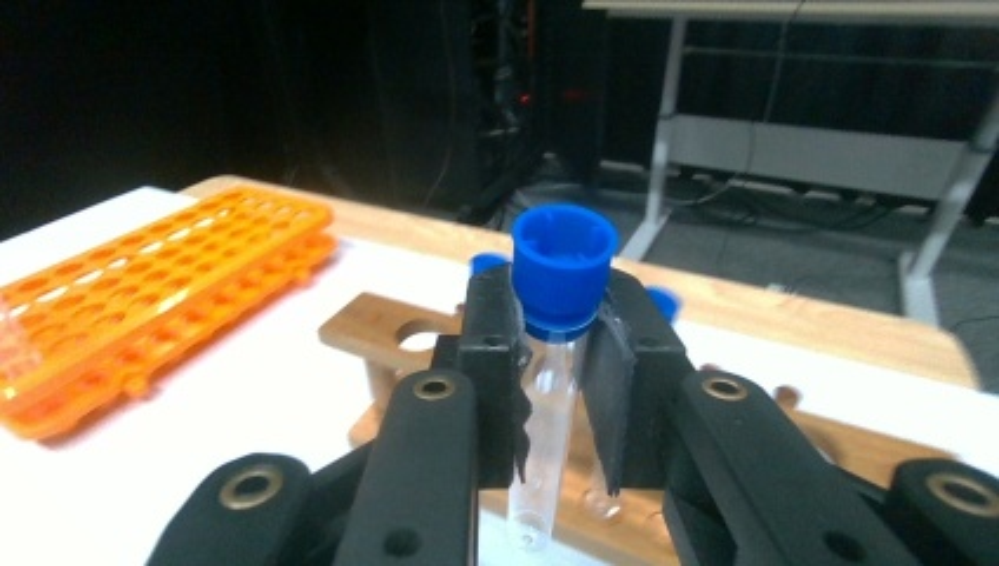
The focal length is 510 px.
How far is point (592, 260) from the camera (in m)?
0.075
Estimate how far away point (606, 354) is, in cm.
8.3
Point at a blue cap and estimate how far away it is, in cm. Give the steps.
Position in the image: (564, 234)
Edge pixels: (564, 206), (564, 333)
Span in the image = 333 − 206 = 127 px
Physical span ≈ 2.0 cm
Distance from the camera = focal length × physical span / span in the image = 510 × 2.0 / 127 = 8.0 cm
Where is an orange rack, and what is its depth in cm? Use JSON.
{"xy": [104, 317], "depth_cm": 31.0}
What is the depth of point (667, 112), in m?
1.528
